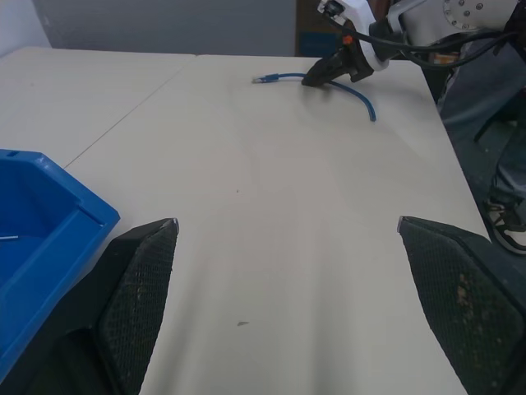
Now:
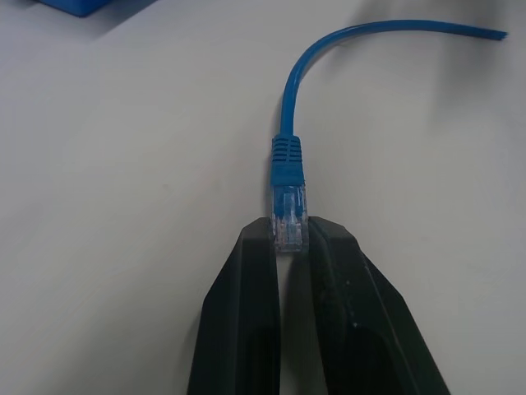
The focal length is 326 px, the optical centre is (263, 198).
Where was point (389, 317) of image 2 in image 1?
on the gripper
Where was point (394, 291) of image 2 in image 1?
on the gripper
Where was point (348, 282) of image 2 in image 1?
on the gripper
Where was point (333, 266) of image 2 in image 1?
on the gripper
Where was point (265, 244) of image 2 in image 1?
on the gripper
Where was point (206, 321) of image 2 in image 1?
on the gripper
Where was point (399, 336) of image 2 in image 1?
on the gripper
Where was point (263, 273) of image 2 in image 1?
on the gripper
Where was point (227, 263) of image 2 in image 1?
on the gripper
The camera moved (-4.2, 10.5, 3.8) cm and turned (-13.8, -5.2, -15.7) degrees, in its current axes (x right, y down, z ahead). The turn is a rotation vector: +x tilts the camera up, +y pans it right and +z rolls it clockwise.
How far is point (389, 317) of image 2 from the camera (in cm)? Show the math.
Match in image 1: it moves with the camera, so can't triangulate
Depth ≈ 6.2 cm
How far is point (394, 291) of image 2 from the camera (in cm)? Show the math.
Match in image 1: it moves with the camera, so can't triangulate
Depth ≈ 6.7 cm
